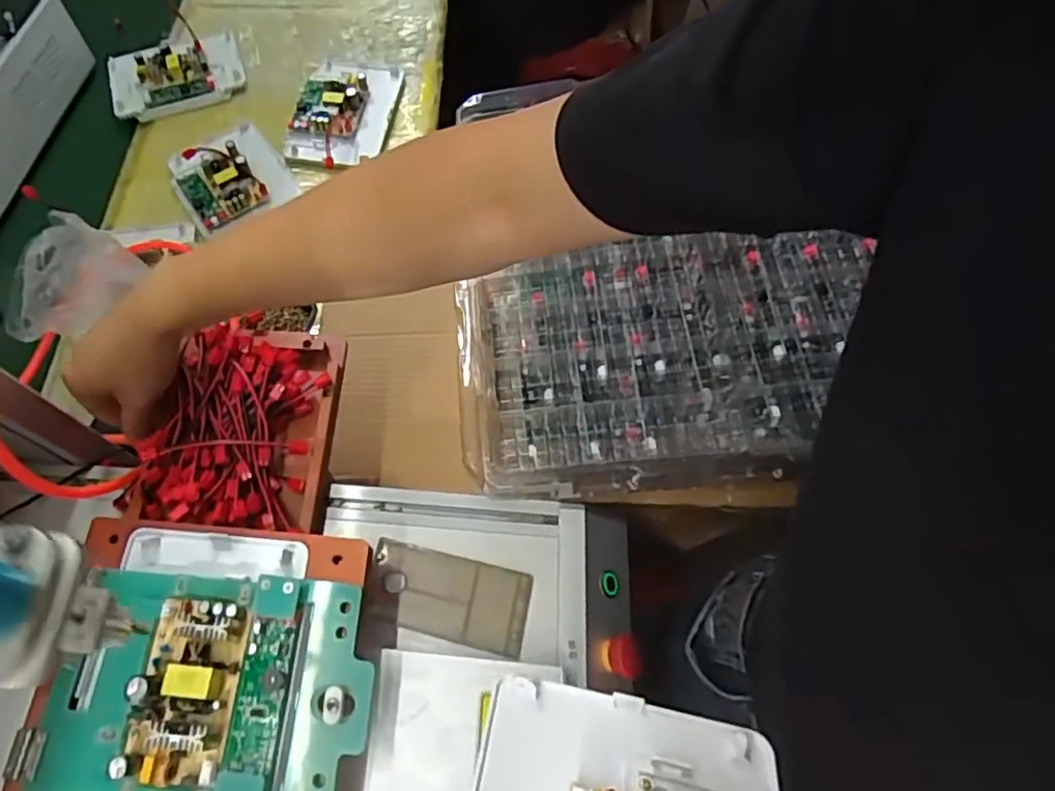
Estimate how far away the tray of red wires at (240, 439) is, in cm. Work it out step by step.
Edges: (247, 322), (197, 525)
Physical span: about 16.8 cm
Span in the image = sqrt((247 - 197)^2 + (525 - 322)^2) = 209 px
Focal length: about 650 px
Distance from the camera = focal length * physical span / span in the image = 650 * 16.8 / 209 = 52.2 cm
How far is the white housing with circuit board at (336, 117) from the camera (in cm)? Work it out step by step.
Edges: (291, 117), (395, 117)
Physical span: about 14.3 cm
Span in the image = 395 - 291 = 104 px
Distance from the camera = focal length * physical span / span in the image = 650 * 14.3 / 104 = 89.4 cm
